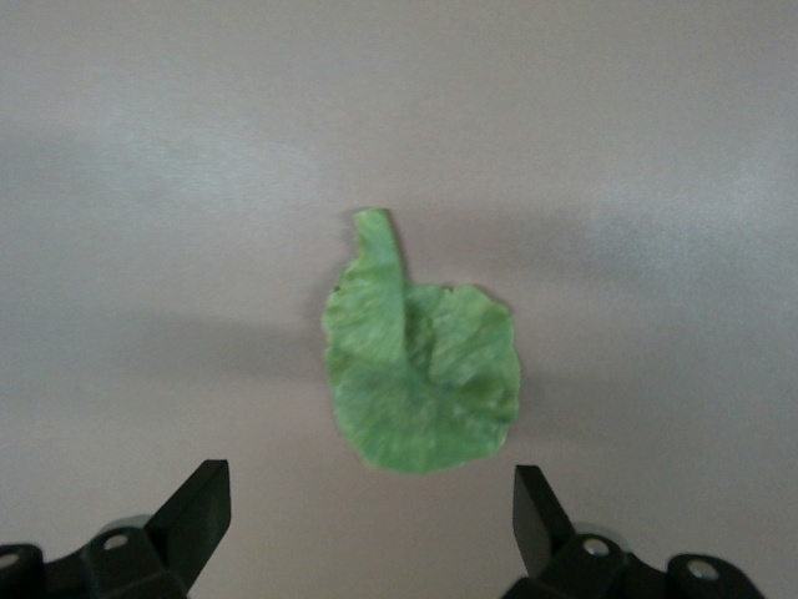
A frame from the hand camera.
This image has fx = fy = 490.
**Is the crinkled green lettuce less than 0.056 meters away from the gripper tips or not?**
no

